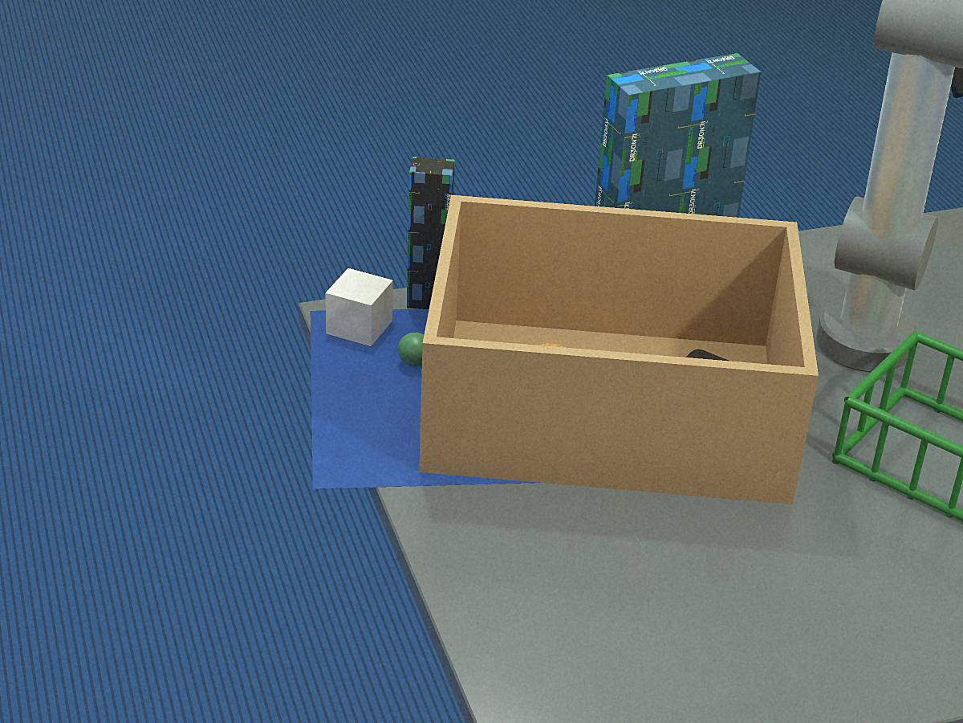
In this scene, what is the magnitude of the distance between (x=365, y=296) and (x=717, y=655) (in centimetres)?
62.5

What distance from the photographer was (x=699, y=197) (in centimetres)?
202.3

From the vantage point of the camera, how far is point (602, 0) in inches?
187.02

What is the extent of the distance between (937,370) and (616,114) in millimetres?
490

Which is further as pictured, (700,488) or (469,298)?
(469,298)

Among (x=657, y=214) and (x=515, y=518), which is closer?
(x=515, y=518)

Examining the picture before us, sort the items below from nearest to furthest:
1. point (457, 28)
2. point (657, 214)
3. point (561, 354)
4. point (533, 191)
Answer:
1. point (561, 354)
2. point (657, 214)
3. point (533, 191)
4. point (457, 28)

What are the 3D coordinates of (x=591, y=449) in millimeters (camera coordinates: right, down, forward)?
(116, 92, 1740)

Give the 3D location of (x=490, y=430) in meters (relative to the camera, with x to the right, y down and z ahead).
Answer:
(0.010, 0.072, 1.737)

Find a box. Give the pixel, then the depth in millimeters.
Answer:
(678, 136), 1955 millimeters

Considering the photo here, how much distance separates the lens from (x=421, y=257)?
6.516 feet

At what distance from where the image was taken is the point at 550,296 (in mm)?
1976

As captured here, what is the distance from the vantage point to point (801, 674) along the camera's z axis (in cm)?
156.2

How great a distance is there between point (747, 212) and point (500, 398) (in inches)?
87.28

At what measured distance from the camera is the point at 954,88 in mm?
2214

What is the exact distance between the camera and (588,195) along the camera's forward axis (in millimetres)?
3845

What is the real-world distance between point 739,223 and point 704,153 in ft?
0.43

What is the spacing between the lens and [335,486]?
5.752 ft
